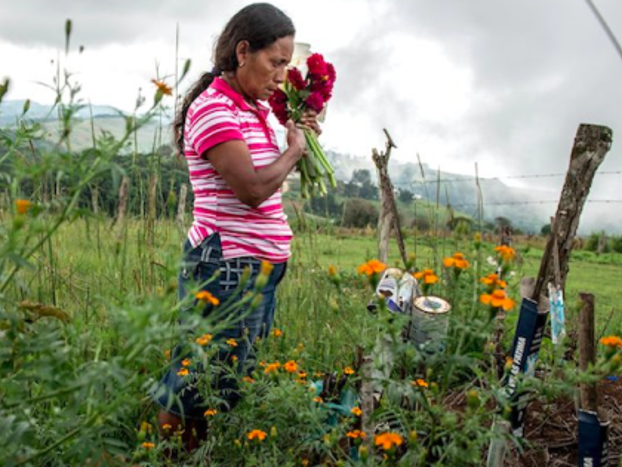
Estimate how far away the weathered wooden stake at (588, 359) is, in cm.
212.3
